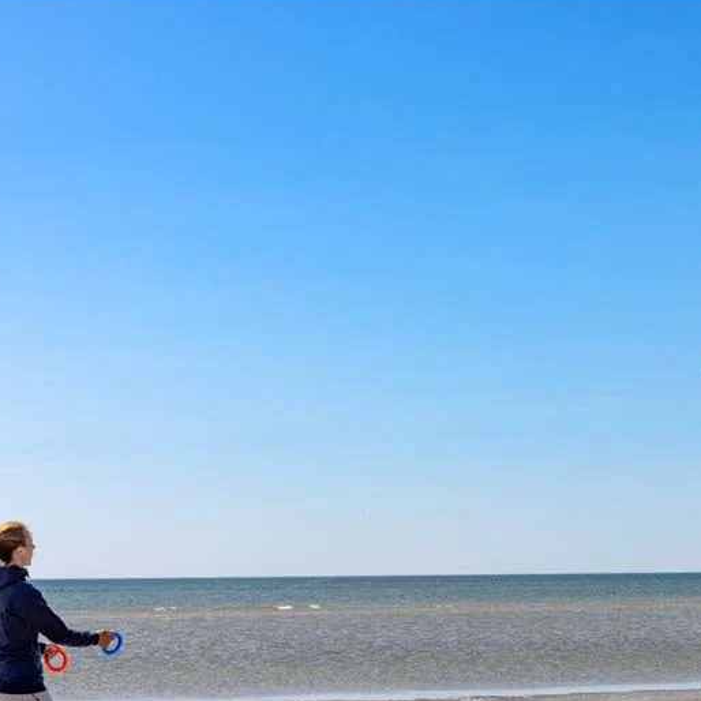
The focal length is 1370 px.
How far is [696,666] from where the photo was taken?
22.2 meters

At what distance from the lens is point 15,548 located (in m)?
7.73

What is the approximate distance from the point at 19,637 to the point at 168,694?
11.3 m

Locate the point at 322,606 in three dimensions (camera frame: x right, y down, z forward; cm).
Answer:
(-128, 1142, 6102)

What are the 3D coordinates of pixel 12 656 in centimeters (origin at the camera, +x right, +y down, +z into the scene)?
(-183, 167, 754)

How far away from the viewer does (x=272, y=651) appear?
27.2 meters

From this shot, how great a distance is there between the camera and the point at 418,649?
27.3 meters

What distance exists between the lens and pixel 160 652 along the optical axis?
88.6ft

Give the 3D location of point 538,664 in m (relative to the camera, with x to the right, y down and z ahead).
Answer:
(3.20, 5.39, 23.07)

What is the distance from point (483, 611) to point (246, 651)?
24.0 metres

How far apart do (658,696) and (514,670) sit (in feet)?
16.4

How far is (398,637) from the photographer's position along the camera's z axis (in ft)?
105

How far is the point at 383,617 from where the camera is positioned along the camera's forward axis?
45.7 metres

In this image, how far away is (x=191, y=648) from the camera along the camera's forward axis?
1122 inches

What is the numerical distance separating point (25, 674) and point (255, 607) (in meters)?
54.3

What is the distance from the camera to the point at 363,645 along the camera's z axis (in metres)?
28.5

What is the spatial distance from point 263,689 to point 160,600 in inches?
2264
